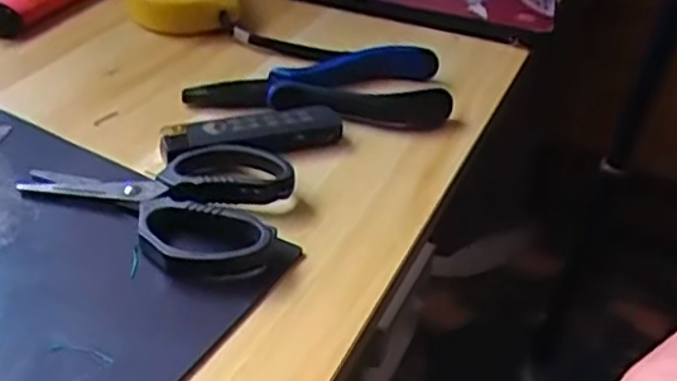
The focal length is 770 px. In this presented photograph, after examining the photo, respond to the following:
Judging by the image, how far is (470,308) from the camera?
1.447 meters

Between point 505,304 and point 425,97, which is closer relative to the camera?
point 425,97

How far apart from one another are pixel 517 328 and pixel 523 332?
1.3 cm

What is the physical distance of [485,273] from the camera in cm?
155.8

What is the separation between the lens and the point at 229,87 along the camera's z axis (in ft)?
1.170

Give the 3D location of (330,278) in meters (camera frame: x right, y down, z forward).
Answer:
(-0.003, 0.032, 0.276)

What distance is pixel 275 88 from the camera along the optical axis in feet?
1.166

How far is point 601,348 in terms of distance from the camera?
137.7 cm

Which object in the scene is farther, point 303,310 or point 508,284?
point 508,284

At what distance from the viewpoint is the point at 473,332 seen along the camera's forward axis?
53.79 inches

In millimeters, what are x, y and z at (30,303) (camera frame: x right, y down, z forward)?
(-99, 37, 248)

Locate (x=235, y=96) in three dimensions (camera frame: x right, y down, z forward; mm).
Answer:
(-47, -43, 353)

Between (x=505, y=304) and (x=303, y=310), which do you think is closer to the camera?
(x=303, y=310)

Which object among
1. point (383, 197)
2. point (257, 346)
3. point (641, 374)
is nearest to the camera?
point (641, 374)

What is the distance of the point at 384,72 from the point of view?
392mm

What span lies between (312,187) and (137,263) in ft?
0.266

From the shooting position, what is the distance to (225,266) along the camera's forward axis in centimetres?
26.3

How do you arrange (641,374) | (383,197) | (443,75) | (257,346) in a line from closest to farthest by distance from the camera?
1. (641,374)
2. (257,346)
3. (383,197)
4. (443,75)

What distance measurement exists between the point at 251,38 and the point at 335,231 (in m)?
0.149

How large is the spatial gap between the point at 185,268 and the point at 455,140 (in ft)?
0.493

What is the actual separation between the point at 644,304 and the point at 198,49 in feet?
4.058

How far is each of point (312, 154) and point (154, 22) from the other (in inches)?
5.27

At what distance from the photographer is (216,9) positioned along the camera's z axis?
1.314 ft
